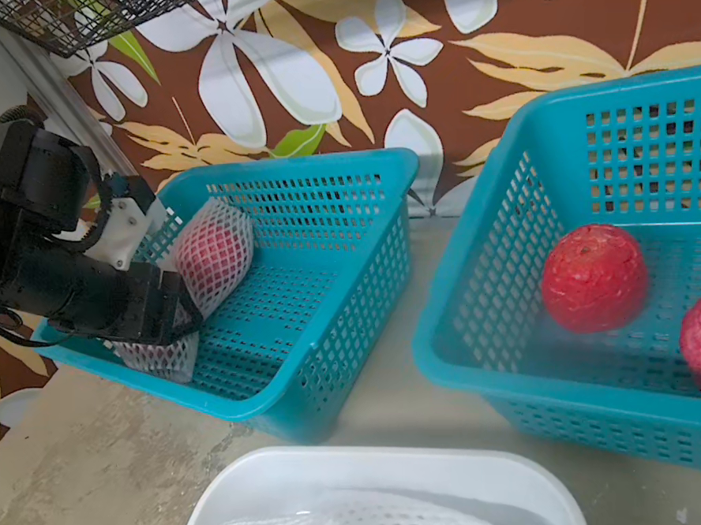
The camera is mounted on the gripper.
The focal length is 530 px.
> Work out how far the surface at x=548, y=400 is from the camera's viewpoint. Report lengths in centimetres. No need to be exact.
25
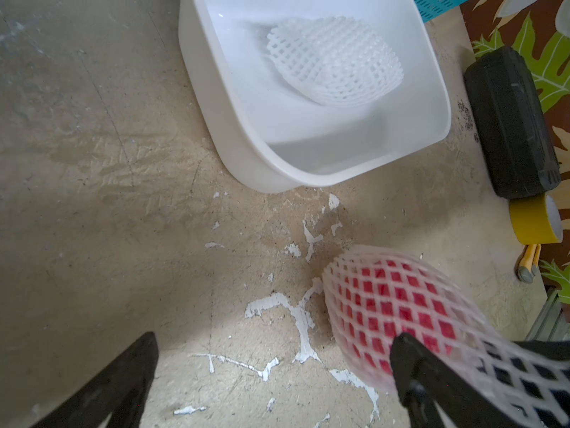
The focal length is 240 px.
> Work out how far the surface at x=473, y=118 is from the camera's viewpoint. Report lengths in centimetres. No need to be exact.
47
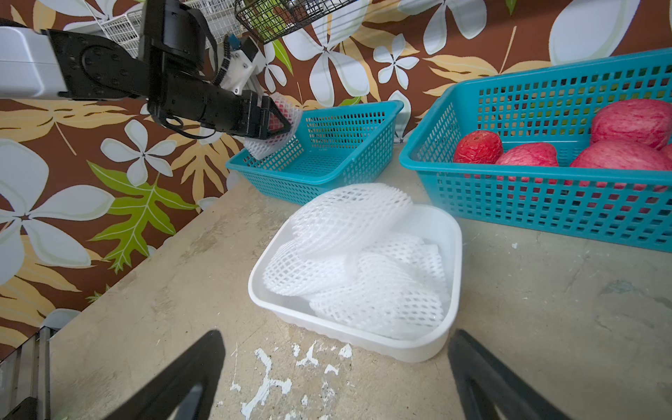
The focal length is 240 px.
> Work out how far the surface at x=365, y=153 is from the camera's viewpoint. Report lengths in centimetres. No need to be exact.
41
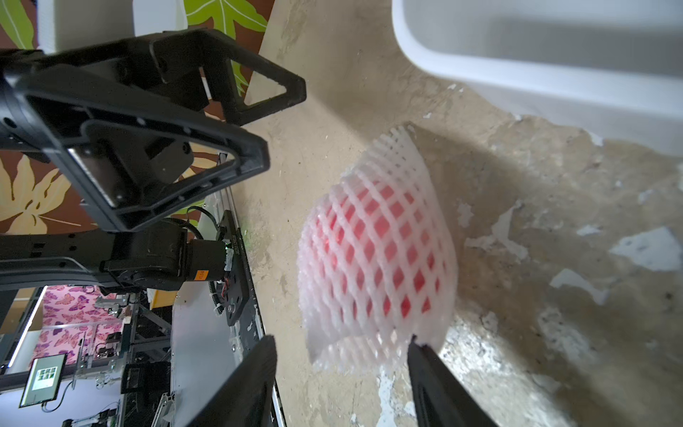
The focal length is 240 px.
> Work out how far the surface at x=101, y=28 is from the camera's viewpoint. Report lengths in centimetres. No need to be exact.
13
